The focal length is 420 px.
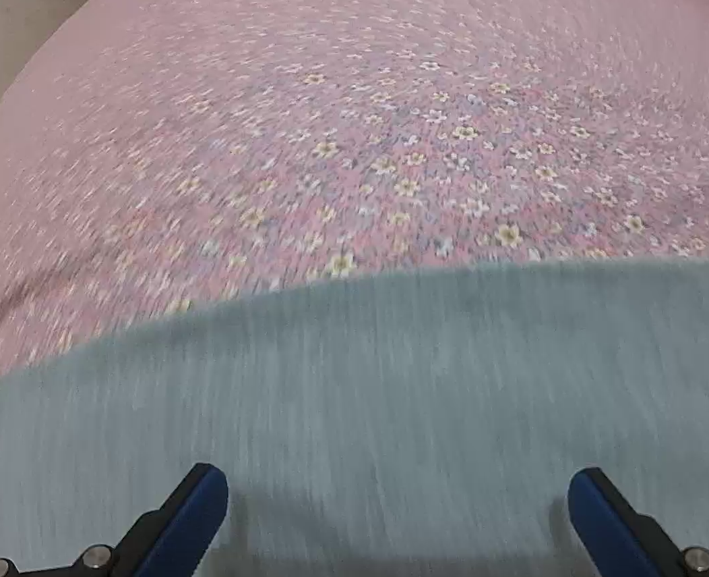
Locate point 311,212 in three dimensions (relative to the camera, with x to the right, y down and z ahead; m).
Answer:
(-0.018, -0.032, 0.172)

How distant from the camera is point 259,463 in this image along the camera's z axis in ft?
0.410

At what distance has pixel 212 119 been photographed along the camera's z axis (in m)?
0.218

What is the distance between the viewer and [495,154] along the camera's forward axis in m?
0.181

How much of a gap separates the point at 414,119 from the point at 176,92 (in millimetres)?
167

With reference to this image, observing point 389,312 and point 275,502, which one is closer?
point 275,502

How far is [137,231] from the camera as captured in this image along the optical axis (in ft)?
0.597

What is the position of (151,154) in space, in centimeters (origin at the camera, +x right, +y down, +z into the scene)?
(-11.7, -8.0, 21.1)

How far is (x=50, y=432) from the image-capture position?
5.42 inches

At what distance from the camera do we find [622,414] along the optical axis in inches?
4.65

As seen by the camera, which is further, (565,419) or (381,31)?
(381,31)

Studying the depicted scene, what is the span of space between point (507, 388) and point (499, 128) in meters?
0.132

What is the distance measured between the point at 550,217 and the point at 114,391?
19.3 cm

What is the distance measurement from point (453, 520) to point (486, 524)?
1.1cm

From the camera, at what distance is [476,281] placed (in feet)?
0.487

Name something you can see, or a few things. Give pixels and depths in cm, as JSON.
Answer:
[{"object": "bedspread", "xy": [413, 113], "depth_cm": 20.0}, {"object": "pants", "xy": [413, 416], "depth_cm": 12.7}]

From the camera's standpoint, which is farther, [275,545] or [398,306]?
[398,306]

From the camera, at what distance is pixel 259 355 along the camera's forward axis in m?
0.143
